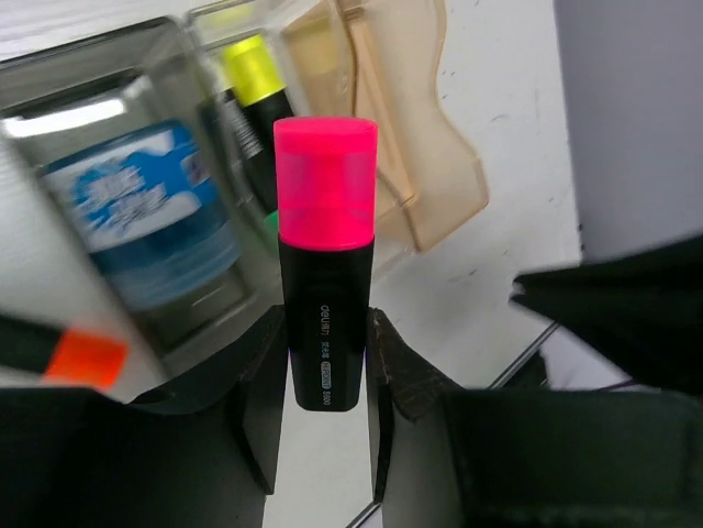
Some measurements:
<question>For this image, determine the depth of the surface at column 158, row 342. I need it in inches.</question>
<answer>9.9 in.</answer>
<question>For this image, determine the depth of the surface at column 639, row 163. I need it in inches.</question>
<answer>19.9 in.</answer>
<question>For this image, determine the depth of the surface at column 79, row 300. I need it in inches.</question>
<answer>8.9 in.</answer>
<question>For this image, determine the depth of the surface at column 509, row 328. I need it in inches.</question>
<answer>18.6 in.</answer>
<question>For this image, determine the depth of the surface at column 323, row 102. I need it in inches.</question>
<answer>11.6 in.</answer>
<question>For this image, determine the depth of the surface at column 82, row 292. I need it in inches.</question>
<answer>8.9 in.</answer>
